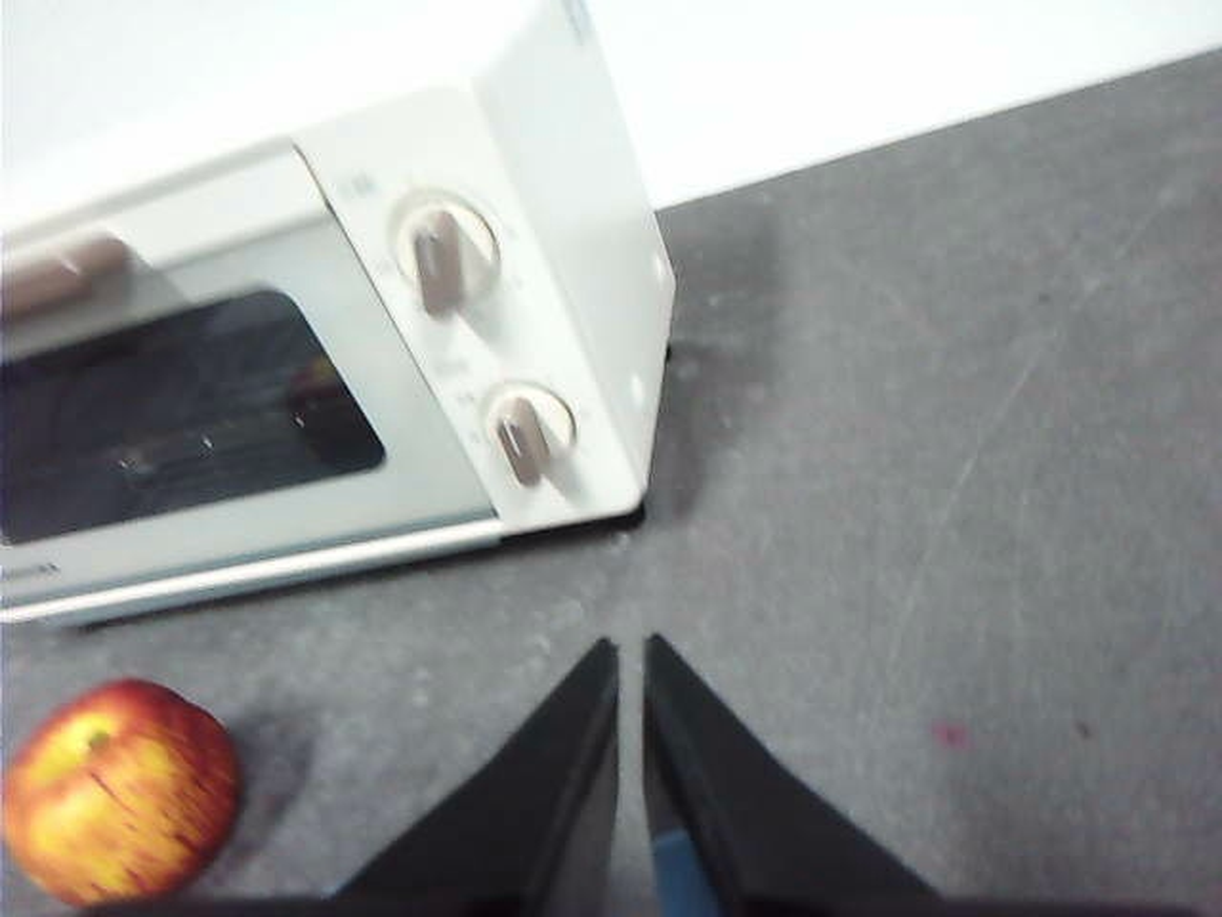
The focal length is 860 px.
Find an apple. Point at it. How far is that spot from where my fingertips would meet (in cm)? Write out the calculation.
Where the fingertips would meet: at (633, 662), depth ~ 12.3 cm
Apple: at (121, 791), depth ~ 28.0 cm
Ahead = object depth - fingertip depth = 28.0 - 12.3 = 15.7 cm
Right of the fingertips ~ -16.5 cm
Down from the fingertips ~ 8.0 cm
Total distance = sqrt(ahead**2 + right**2 + down**2) = sqrt(15.7**2 + (-16.5)**2 + 8.0**2) = 24.1 cm
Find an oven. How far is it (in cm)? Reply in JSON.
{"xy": [327, 325], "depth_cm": 32.3}
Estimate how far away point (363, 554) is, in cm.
39.5
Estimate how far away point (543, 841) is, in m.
0.073
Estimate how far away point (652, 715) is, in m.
0.100
